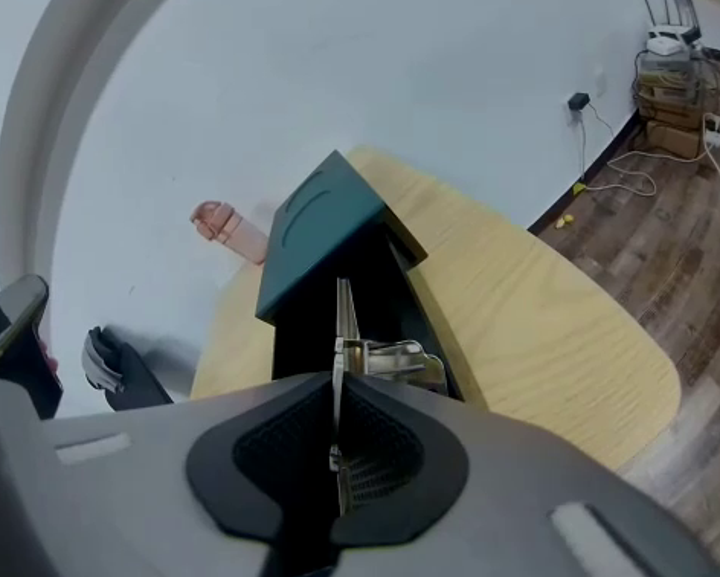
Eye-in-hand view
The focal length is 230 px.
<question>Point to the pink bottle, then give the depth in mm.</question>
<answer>225,229, 422 mm</answer>
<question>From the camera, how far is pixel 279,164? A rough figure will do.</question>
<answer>I'd say 484 mm.</answer>
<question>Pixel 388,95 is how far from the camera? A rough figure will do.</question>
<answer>Pixel 388,95 sits about 437 mm away.</answer>
